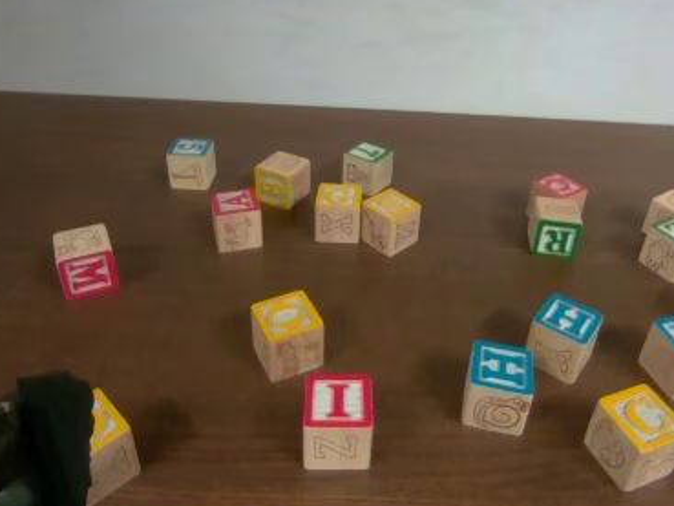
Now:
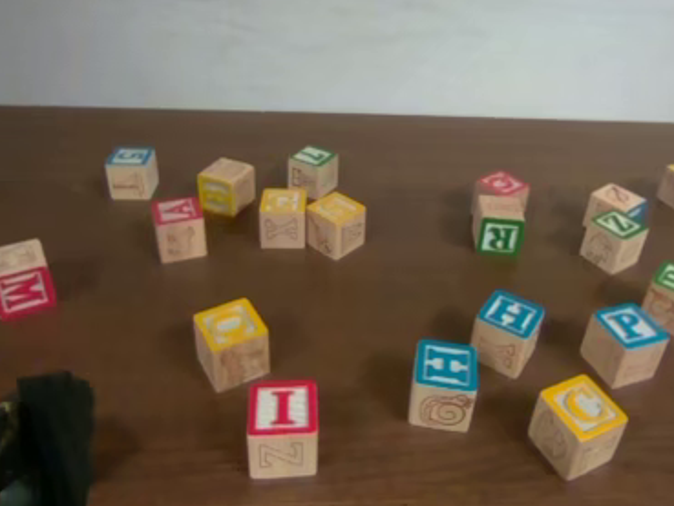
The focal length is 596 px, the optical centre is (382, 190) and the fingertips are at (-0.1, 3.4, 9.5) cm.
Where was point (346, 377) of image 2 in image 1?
[399, 373]
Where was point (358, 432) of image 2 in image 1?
[412, 429]
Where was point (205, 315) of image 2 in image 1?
[262, 305]
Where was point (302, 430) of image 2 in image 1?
[357, 424]
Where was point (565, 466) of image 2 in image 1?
[623, 477]
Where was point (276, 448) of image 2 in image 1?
[331, 440]
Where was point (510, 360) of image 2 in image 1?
[566, 366]
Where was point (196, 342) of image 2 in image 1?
[252, 331]
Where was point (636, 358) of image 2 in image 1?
out of view
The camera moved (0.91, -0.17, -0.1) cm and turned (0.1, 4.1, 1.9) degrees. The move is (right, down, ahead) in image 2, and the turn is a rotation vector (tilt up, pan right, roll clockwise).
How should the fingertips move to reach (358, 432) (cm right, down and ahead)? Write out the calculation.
In image 1: (412, 429)
Lens distortion: small
With the camera's turn undone = (412, 429) rotated by (-0.1, -4.1, -1.9) degrees = (377, 429)
Shift in x = 377 - 358 = 19 px
Pixels from centre = 377 - 382 = -5 px
Depth = (focal length · move right - pixels from centre · move ahead) / shift = (596 · 0.91 - (-5) · (-0.1)) / 19 = (542.36 - 0.5) / 19 = 541.86 / 19 = 28.5 cm
Right of the camera = (x - centre x) · depth / focal length = (358 - 382) · 28.5 / 596 = -1.1 cm
Down from the camera = (y - centre y) · depth / focal length = (432 - 190) · 28.5 / 596 = 11.6 cm
Offset = (right, down, depth) - fingertips = (-1.1, 11.6, 28.5) - (-0.1, 3.4, 9.5) = (-1.0, 8.2, 19.0) cm
Between the fingers? no
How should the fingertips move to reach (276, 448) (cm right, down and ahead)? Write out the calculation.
In image 1: (331, 440)
Lens distortion: small
With the camera's turn undone = (331, 440) rotated by (-0.1, -4.1, -1.9) degrees = (296, 446)
Shift in x = 296 - 276 = 20 px
Pixels from centre = 296 - 382 = -86 px
Depth = (focal length · move right - pixels from centre · move ahead) / shift = (596 · 0.91 - (-86) · (-0.1)) / 20 = (542.36 - 8.6) / 20 = 533.76 / 20 = 26.7 cm
Right of the camera = (x - centre x) · depth / focal length = (276 - 382) · 26.7 / 596 = -4.7 cm
Down from the camera = (y - centre y) · depth / focal length = (448 - 190) · 26.7 / 596 = 11.6 cm
Offset = (right, down, depth) - fingertips = (-4.7, 11.6, 26.7) - (-0.1, 3.4, 9.5) = (-4.6, 8.2, 17.2) cm
Between the fingers? no
